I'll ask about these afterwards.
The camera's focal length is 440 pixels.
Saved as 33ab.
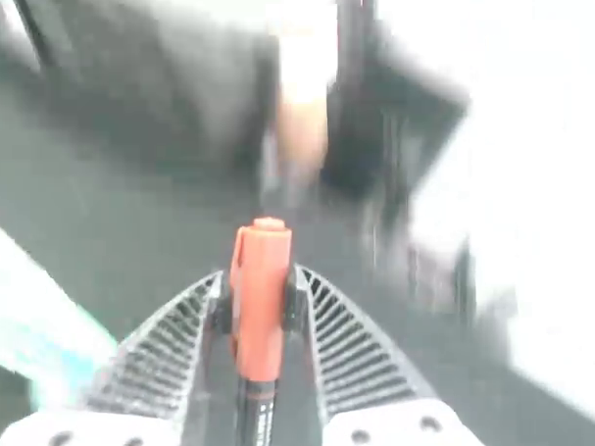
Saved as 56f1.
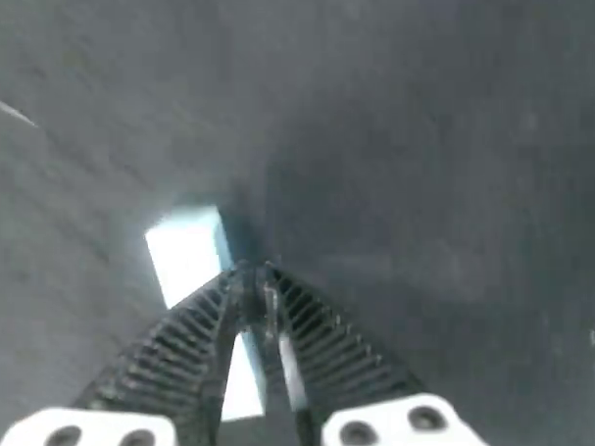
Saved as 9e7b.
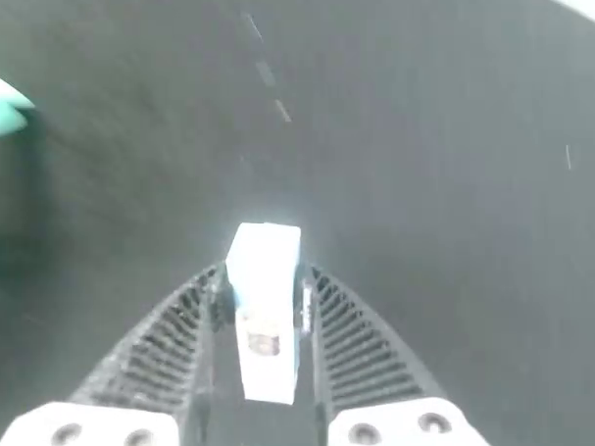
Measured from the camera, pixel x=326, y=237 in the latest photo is 29 cm away.
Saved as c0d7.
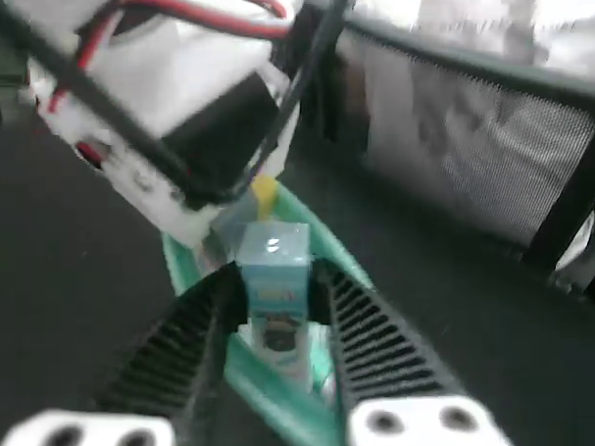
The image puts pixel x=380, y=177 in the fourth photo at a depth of 56 cm.
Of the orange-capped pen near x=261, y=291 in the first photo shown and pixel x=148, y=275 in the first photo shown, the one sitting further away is pixel x=148, y=275 in the first photo shown.
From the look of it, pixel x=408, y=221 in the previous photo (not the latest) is 31 cm from the camera.
